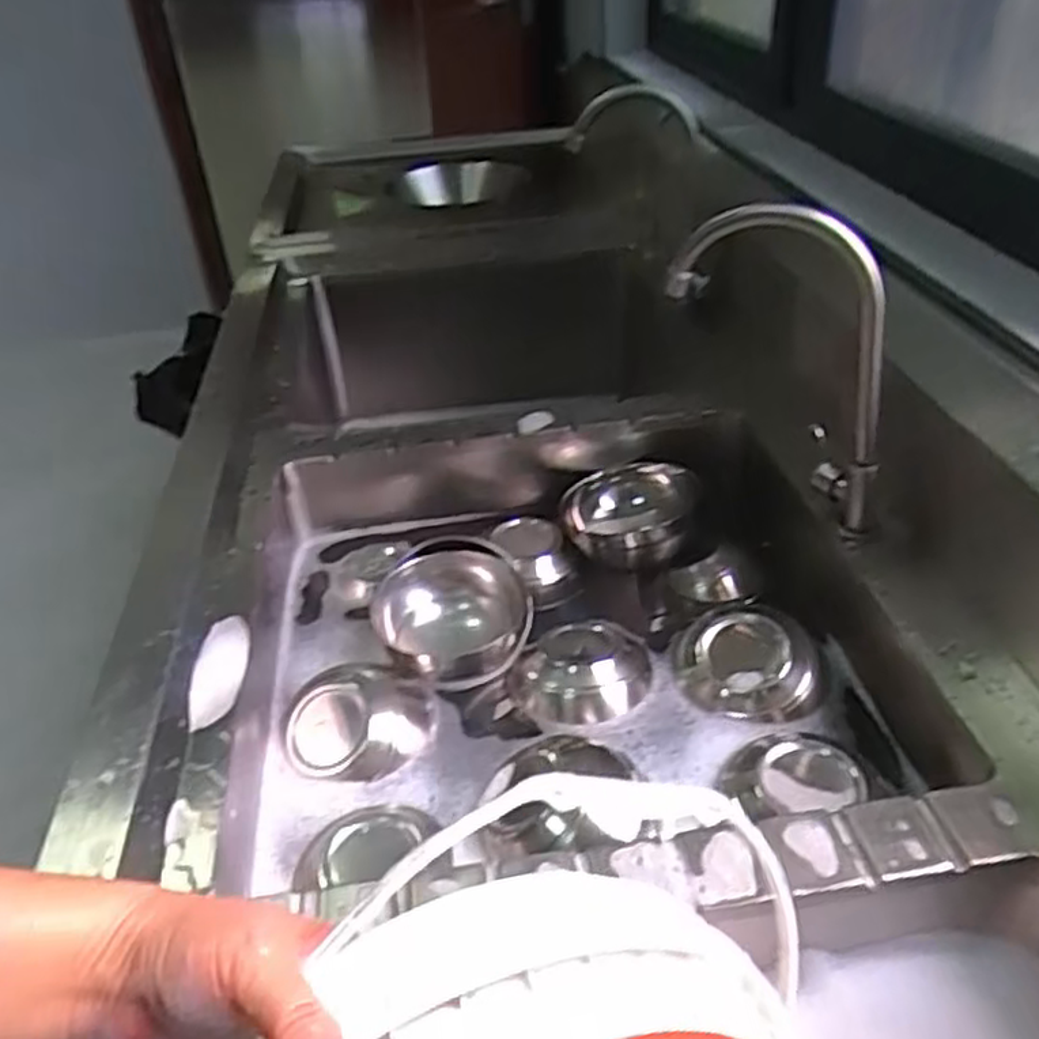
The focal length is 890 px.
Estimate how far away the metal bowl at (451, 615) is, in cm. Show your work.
Edge pixels: (370, 615), (533, 615)
Actual size ≈ 15.8 cm
Size in pixels = 533 − 370 = 163 px
Distance = focal length × actual size / size in pixels = 890 × 15.8 / 163 = 86.3 cm
